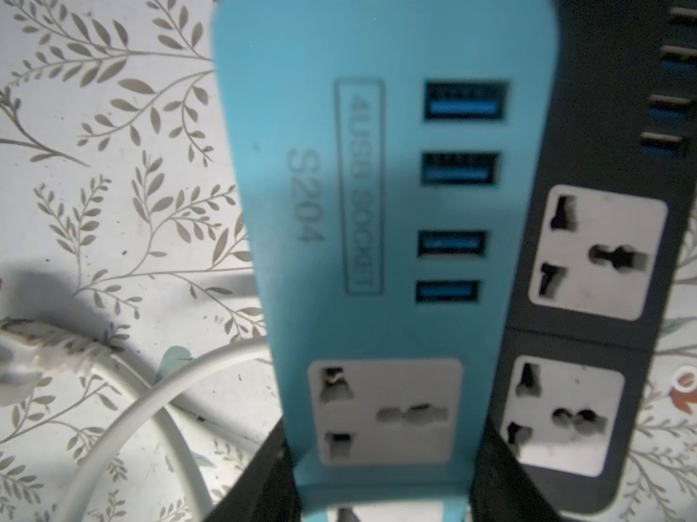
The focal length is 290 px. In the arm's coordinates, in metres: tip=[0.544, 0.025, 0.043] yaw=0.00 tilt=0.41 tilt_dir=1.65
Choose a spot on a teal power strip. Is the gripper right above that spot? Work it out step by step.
Teal power strip: at (386, 102)
Going straight down, the gripper lands at: (391, 423)
Offset right in the picture ≈ 0.000 m
Offset up in the picture ≈ 0.075 m
Picture right, in the arm's axes = (cos(yaw), sin(yaw)) = (cos(0.00), sin(0.00)) = (1.000, 0.000)
Picture up, in the arm's axes = (-sin(yaw), cos(yaw)) = (0.000, 1.000)
Move = offset right · picture right + offset up · picture up = 0.000 · (1.000, 0.000) + 0.075 · (0.000, 1.000) = (0.000, 0.075) m
Goal = tip + move = (0.544, 0.025) + (0.000, 0.075) = (0.544, 0.100) m
Length of the move = √(0.000² + 0.075²) = 0.075 m
Lined up (within 0.02 m)? 0.075 ≥ 0.02, so no
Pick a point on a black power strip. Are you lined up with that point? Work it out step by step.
Black power strip: at (644, 53)
Going straight down, the gripper lands at: (391, 423)
Offset right in the picture ≈ 0.063 m
Offset up in the picture ≈ 0.099 m
Picture right, in the arm's axes = (cos(yaw), sin(yaw)) = (cos(0.00), sin(0.00)) = (1.000, 0.000)
Picture up, in the arm's axes = (-sin(yaw), cos(yaw)) = (0.000, 1.000)
Move = offset right · picture right + offset up · picture up = 0.063 · (1.000, 0.000) + 0.099 · (0.000, 1.000) = (0.063, 0.099) m
Goal = tip + move = (0.544, 0.025) + (0.063, 0.099) = (0.607, 0.124) m
Length of the move = √(0.063² + 0.099²) = 0.117 m
Lined up (within 0.02 m)? 0.117 ≥ 0.02, so no
